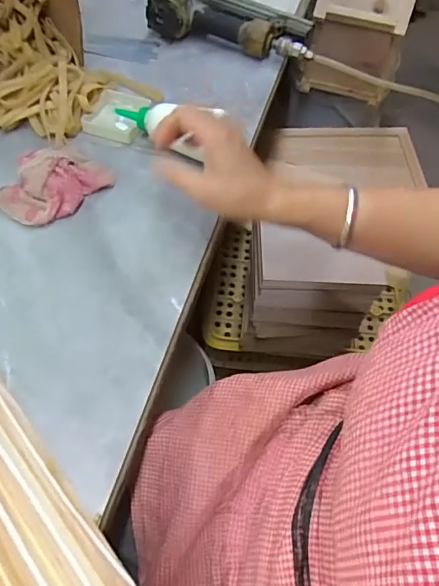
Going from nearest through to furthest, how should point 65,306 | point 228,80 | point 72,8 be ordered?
point 65,306 < point 72,8 < point 228,80

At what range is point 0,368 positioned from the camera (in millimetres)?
440

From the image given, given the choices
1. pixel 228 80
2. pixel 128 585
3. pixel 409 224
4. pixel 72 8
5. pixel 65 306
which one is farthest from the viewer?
pixel 228 80

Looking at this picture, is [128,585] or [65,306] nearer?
[128,585]

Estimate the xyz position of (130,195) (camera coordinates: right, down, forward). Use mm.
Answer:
(-103, -114, 537)

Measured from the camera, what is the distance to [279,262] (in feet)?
2.158

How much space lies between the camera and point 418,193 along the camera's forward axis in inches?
15.80

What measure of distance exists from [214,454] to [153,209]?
0.268 metres

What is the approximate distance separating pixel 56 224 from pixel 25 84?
0.221m

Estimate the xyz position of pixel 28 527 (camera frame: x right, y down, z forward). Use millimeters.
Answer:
(-135, 165, 345)

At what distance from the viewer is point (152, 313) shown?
1.546ft

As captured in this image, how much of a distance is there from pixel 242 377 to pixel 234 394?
0.022 meters

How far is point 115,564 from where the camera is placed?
362 millimetres

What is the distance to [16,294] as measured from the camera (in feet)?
1.553

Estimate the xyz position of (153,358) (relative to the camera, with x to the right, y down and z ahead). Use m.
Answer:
(-0.063, 0.061, 0.448)

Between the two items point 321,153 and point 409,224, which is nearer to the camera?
point 409,224

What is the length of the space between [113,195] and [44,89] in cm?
18.6

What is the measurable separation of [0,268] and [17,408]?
15.5cm

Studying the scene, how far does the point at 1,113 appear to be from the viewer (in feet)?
1.910

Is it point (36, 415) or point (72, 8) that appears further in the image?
point (72, 8)

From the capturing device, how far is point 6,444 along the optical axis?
38.6 cm

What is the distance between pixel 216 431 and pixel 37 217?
11.96 inches

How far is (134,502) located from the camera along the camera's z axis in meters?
0.491
